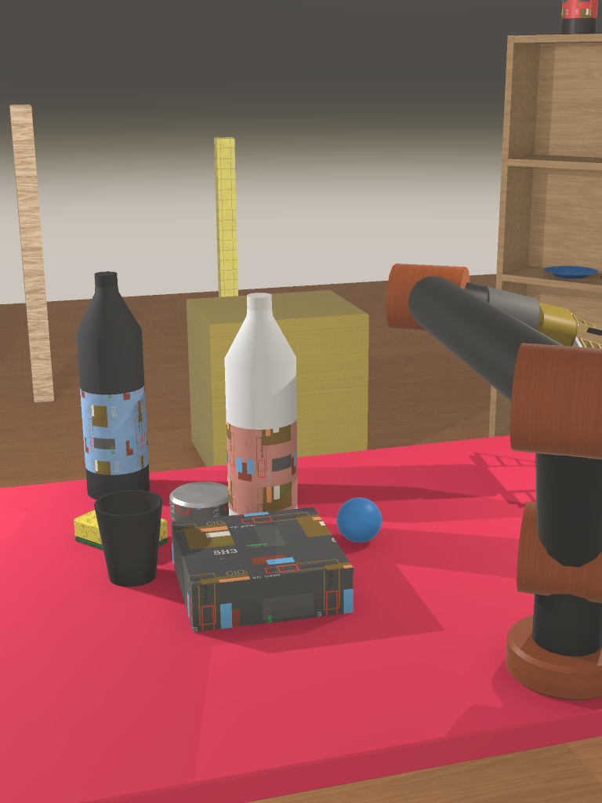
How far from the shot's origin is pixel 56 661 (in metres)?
1.104

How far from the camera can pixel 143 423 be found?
1.506m

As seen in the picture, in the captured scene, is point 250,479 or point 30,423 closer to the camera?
point 250,479

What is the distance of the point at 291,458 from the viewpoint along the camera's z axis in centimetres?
134.8

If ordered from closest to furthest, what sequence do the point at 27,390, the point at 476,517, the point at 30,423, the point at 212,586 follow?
the point at 212,586 → the point at 476,517 → the point at 30,423 → the point at 27,390

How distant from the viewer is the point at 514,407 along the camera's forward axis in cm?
85.3

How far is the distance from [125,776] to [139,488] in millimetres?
629

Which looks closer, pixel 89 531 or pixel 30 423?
pixel 89 531

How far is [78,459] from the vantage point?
3440mm

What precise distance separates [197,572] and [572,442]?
18.79 inches

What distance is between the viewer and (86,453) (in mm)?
1506

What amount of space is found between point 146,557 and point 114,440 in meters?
0.270

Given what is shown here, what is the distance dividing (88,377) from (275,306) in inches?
75.18

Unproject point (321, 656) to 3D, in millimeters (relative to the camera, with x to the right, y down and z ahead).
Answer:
(21, 260, 1109)

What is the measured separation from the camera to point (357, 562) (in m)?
1.318

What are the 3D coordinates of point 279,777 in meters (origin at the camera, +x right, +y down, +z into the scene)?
(-0.019, 0.324, 0.937)

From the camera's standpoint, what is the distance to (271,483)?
1339 mm
